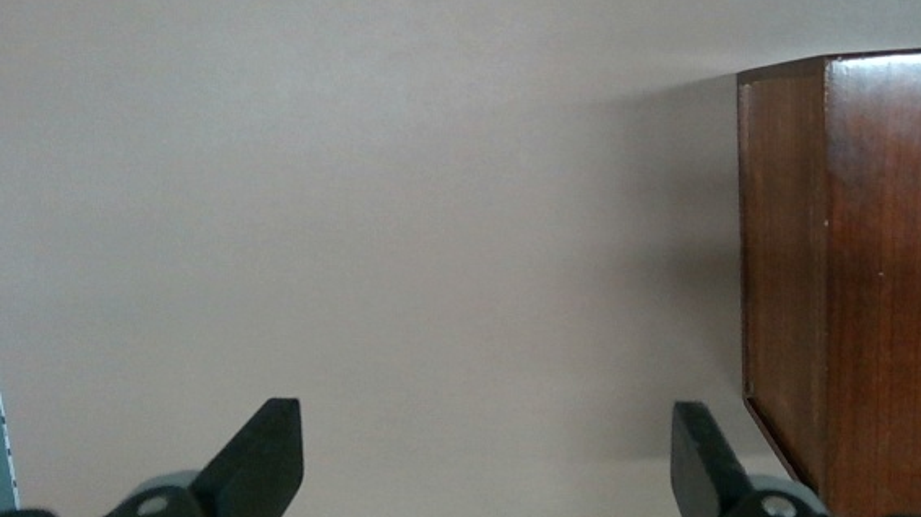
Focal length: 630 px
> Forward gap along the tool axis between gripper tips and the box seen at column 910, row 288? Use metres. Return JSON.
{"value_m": 0.267}
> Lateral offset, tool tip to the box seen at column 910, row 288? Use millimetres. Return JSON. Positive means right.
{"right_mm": 275}
